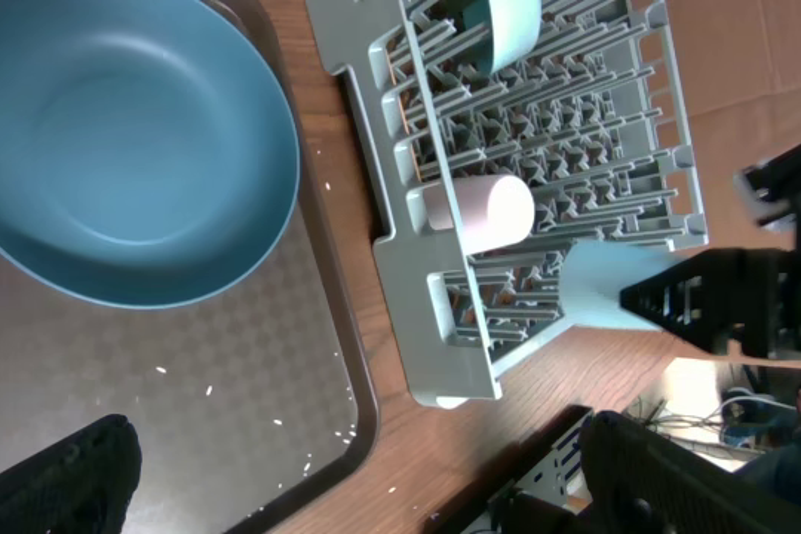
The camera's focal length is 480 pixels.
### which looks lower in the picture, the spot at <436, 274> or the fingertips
The fingertips.

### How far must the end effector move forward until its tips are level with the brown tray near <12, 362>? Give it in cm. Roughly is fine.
~16 centimetres.

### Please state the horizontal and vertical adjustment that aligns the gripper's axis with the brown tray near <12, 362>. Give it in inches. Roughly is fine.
Left 8 inches, then down 4 inches.

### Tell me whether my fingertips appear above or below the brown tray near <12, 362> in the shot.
Below.

